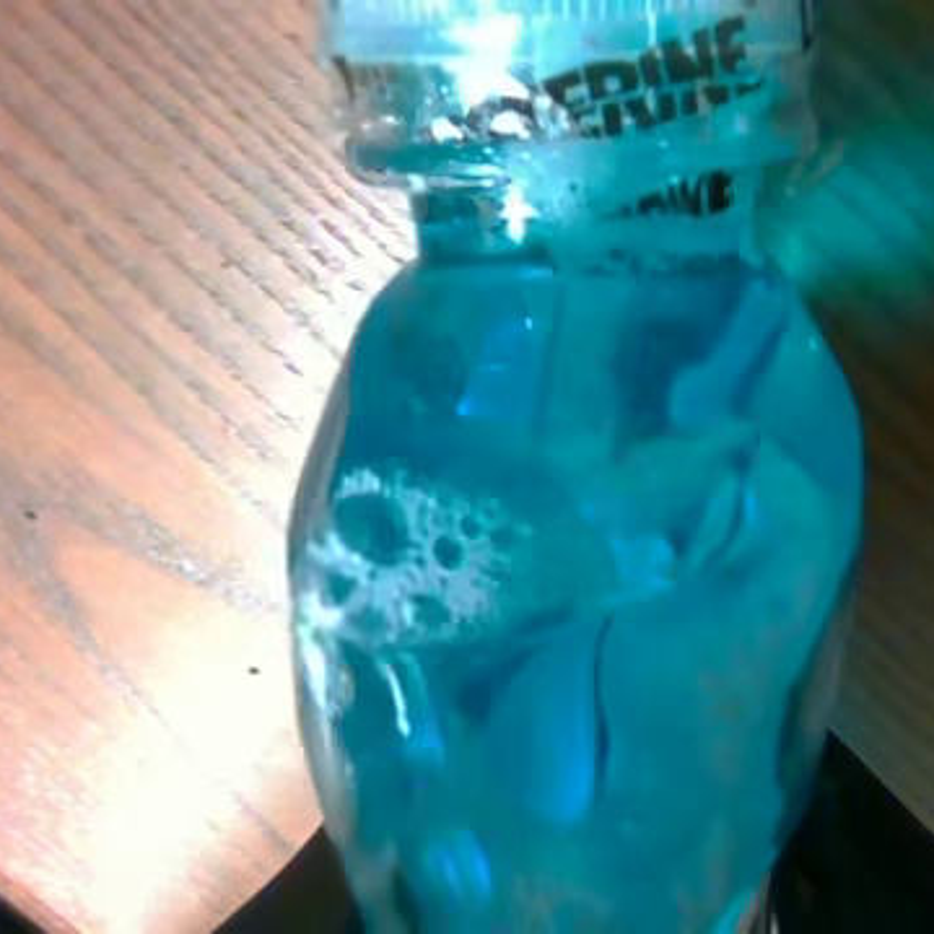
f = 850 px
> In end-effector terms, how much left/right and up/down until the tool tip points at the bottle at column 572, row 572?
left by 0.0 inches, up by 1.4 inches
> What depth would a depth sensor at the camera report for the bottle at column 572, row 572?
2.6 inches
